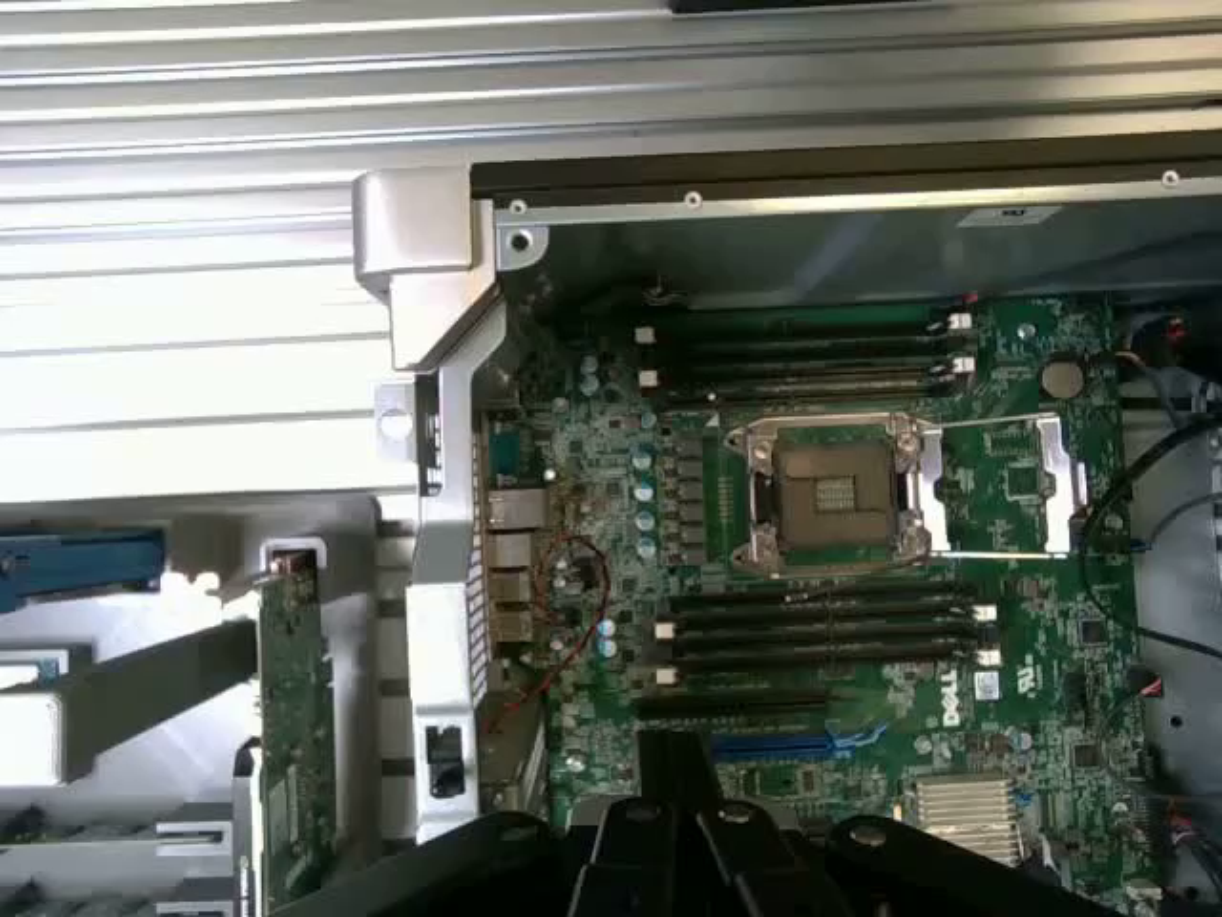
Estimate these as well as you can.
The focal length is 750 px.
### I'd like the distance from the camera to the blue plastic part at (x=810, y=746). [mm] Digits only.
350

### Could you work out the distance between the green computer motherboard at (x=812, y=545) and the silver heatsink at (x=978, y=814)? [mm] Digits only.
147

